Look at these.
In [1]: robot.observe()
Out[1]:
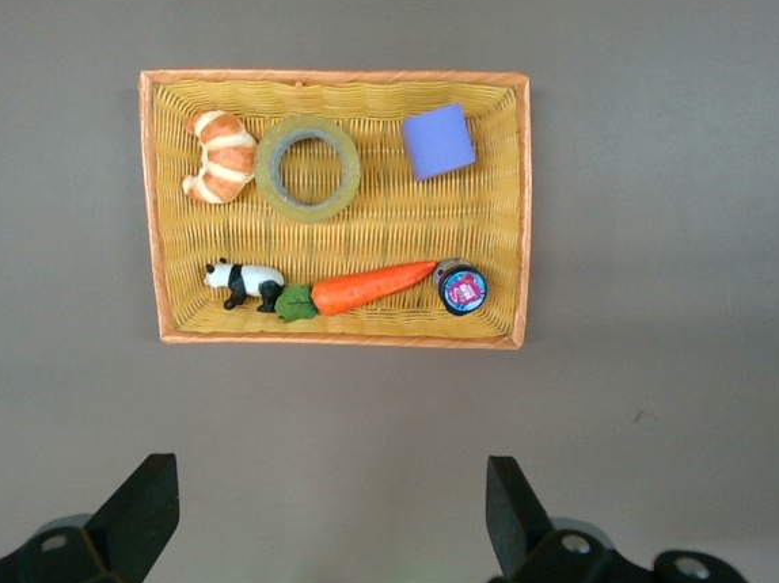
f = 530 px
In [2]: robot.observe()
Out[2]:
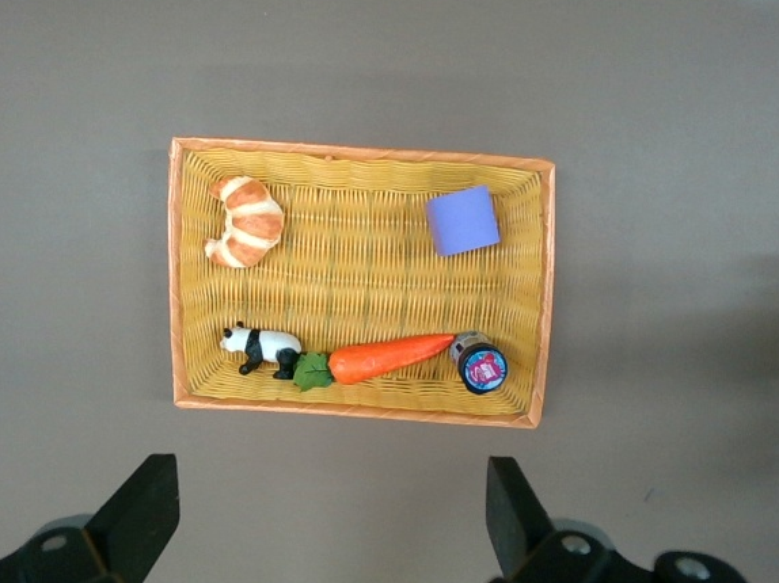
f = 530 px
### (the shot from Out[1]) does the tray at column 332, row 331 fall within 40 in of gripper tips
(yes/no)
Yes.

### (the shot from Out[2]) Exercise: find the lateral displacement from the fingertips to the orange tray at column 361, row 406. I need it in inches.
right by 0.2

